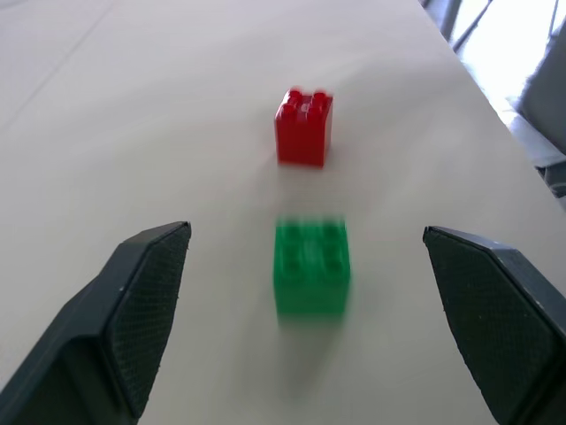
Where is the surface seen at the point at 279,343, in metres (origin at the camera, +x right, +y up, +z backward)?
(-0.001, -0.058, -0.156)

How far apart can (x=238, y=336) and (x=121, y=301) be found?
0.342ft

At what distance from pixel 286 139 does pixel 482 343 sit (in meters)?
0.180

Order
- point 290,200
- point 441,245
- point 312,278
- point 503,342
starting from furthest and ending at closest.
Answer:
point 290,200, point 312,278, point 441,245, point 503,342

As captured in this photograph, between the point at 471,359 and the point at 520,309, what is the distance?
0.021 m

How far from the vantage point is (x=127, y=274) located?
6.6cm

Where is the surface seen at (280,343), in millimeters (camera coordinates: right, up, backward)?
(-1, -58, -156)

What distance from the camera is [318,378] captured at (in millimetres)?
145

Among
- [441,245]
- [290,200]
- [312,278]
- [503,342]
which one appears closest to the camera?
[503,342]

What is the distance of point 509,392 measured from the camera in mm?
66

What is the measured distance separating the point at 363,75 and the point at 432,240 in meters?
0.252

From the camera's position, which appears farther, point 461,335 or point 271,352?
point 271,352

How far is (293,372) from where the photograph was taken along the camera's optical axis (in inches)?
5.81

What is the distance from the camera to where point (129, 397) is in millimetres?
64

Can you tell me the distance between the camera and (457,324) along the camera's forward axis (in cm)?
8.4

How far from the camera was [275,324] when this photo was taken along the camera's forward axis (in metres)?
0.161

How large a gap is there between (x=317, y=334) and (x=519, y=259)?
0.102m

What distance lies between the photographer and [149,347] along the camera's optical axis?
70 mm

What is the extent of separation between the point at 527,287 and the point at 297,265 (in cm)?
9.3

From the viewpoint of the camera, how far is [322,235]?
15.7 cm

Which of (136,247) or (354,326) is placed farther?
(354,326)

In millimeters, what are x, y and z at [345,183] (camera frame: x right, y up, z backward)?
(40, 19, -223)
